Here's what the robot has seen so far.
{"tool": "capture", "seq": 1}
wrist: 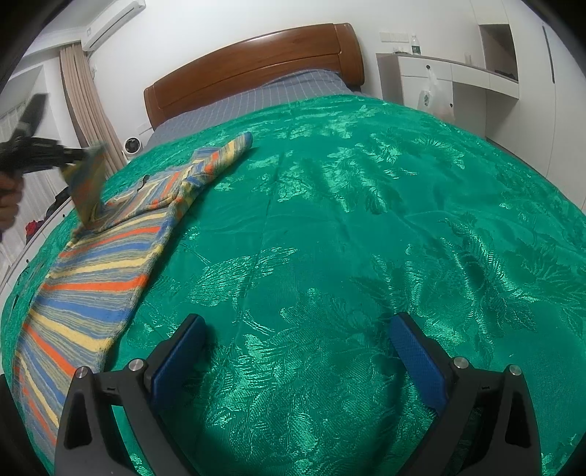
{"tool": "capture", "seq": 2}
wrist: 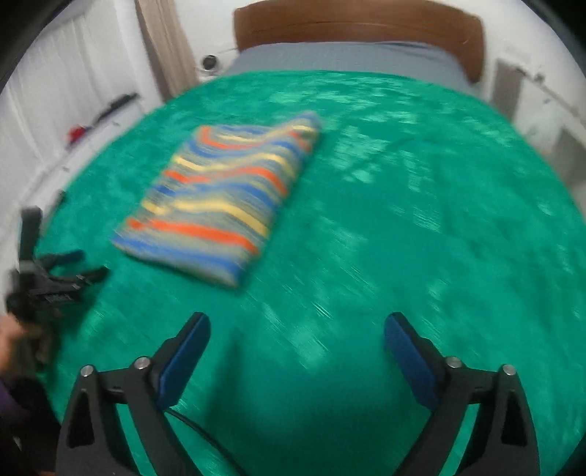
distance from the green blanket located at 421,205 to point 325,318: 16 centimeters
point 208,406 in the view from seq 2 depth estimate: 12 centimeters
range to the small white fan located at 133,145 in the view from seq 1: 160 centimeters
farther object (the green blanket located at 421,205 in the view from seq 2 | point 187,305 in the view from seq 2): the green blanket located at 421,205 in the view from seq 2
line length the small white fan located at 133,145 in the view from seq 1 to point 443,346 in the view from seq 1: 249 centimeters
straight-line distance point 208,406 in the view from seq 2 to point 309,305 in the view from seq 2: 11 centimeters
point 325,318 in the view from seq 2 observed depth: 16 centimeters
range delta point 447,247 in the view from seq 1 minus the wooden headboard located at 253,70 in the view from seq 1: -111 centimeters
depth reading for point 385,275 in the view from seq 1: 13 centimeters
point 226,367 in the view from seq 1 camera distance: 10 centimeters
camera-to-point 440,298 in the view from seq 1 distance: 11 centimeters
